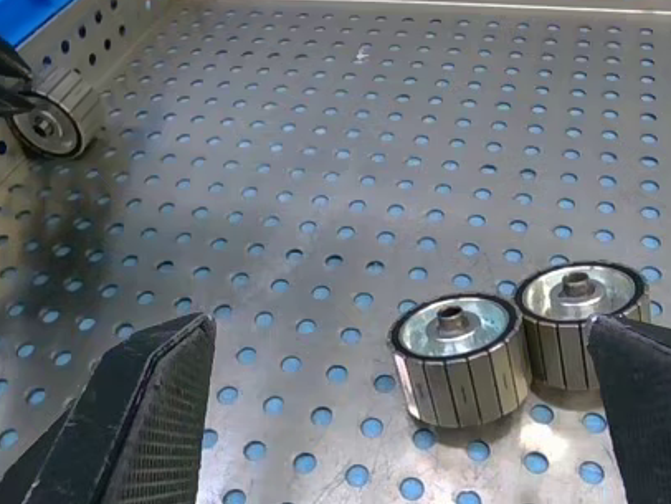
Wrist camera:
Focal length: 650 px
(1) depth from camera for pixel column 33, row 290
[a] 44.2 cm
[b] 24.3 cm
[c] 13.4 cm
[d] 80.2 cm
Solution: b
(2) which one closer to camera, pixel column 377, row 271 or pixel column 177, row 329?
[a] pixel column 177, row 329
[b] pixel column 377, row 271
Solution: a
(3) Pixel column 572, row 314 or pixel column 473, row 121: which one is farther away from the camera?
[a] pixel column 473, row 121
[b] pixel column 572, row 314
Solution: a
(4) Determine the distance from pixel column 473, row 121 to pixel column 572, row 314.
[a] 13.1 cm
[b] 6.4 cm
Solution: a
